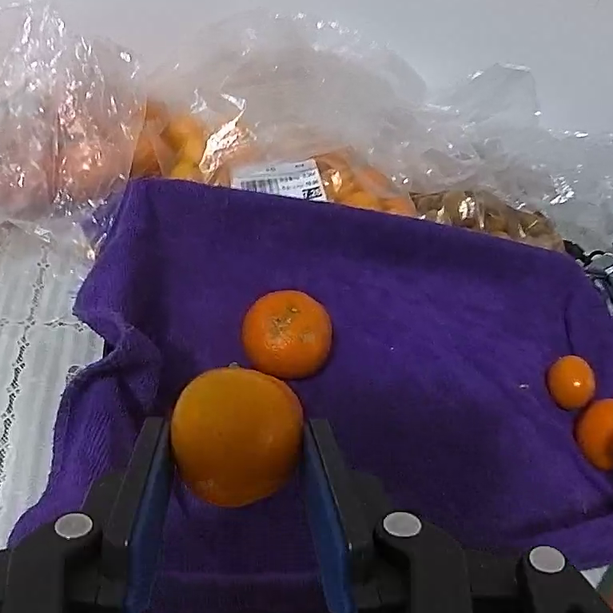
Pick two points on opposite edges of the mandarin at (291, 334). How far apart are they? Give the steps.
Actual span ~ 4.1 cm
Opposite edges: (240, 334), (332, 334)
Span in the image = 332 - 240 = 92 px
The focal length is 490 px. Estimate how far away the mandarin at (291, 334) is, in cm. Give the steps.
Distance from the camera = focal length * actual span / span in the image = 490 * 4.1 / 92 = 21.8 cm
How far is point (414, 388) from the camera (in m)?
0.24
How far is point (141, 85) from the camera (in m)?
0.29
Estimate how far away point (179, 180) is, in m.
0.27
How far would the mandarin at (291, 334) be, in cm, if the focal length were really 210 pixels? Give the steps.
Distance from the camera = focal length * actual span / span in the image = 210 * 4.1 / 92 = 9.4 cm
